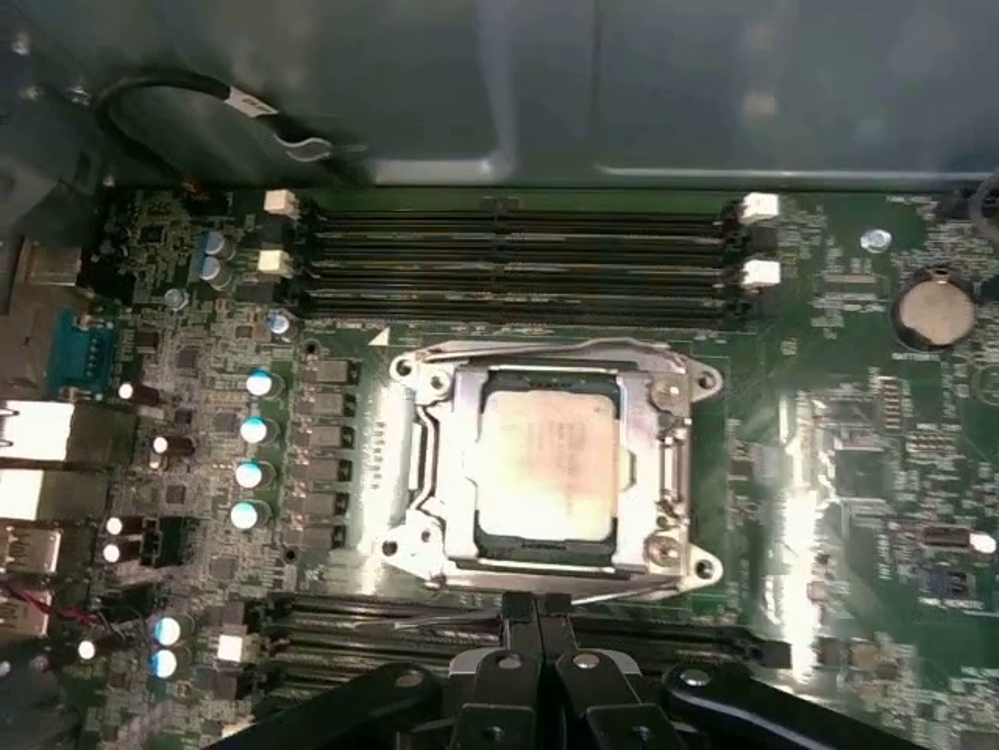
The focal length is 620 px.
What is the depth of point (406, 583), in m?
0.188
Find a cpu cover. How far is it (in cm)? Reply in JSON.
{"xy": [547, 360], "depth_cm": 19.3}
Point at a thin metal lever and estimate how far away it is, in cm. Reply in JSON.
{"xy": [455, 621], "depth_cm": 18.4}
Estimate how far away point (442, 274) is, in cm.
20.0
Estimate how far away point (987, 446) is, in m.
0.180
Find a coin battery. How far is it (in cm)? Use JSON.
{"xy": [935, 307], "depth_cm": 18.1}
